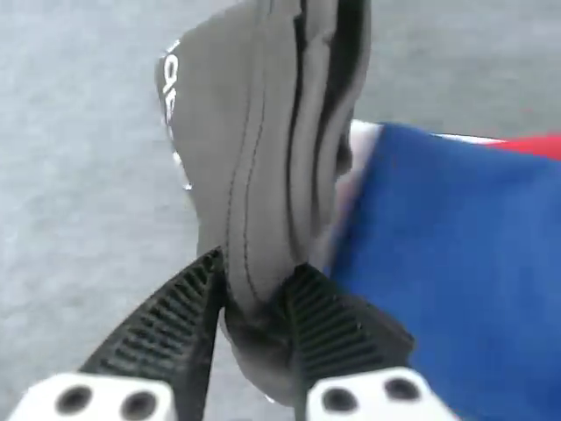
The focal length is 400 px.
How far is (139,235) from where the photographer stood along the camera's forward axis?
0.274 metres

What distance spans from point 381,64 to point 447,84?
4.5 centimetres

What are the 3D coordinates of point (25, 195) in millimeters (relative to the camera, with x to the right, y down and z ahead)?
(-174, -7, 278)

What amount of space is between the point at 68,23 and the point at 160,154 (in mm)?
113

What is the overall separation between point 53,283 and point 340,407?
0.857 feet

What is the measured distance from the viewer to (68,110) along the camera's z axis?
0.911ft

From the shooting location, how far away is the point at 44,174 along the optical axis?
10.94 inches

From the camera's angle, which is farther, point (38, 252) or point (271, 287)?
point (38, 252)

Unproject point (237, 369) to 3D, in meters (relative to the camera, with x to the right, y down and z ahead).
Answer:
(-0.025, 0.111, 0.270)

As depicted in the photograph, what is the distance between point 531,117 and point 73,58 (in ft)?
1.023

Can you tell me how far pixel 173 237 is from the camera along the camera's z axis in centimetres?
27.3

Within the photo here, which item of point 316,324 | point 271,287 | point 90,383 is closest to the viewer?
point 90,383

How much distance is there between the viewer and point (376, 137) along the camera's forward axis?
0.807ft

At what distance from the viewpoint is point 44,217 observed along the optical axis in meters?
0.278

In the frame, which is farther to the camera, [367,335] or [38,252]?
[38,252]

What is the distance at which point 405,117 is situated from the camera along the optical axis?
0.266 m

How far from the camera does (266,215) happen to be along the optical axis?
111mm

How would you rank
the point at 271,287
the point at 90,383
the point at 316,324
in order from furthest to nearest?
1. the point at 271,287
2. the point at 316,324
3. the point at 90,383

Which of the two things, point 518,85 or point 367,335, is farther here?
point 518,85

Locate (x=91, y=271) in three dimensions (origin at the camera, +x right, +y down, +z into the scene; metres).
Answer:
(-0.127, 0.045, 0.276)

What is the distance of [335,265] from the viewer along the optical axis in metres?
0.240

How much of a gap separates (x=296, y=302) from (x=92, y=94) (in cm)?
23.9

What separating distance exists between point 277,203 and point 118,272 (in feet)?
0.666
